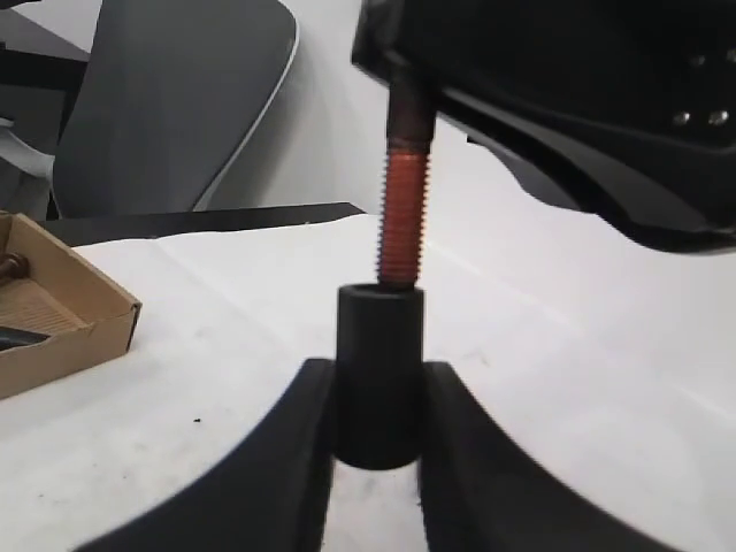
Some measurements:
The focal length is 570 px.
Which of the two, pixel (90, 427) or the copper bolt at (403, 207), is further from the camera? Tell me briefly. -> Pixel (90, 427).
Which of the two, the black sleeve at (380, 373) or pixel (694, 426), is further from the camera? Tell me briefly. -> Pixel (694, 426).
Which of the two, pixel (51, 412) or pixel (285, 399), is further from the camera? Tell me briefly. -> Pixel (51, 412).
